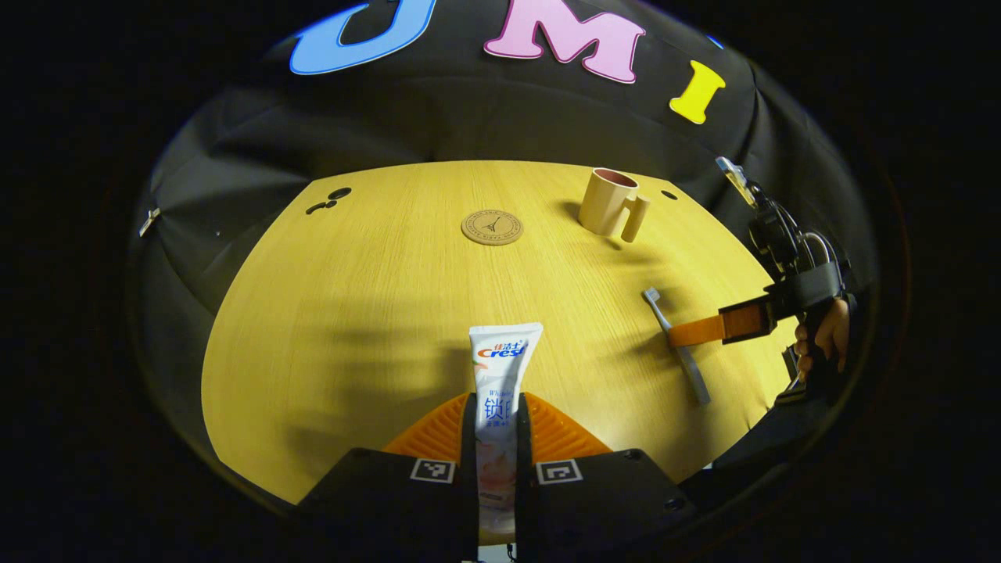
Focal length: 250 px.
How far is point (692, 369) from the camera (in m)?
0.221
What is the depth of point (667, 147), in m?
0.490
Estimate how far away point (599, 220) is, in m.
0.353
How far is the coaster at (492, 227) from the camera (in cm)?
37.3
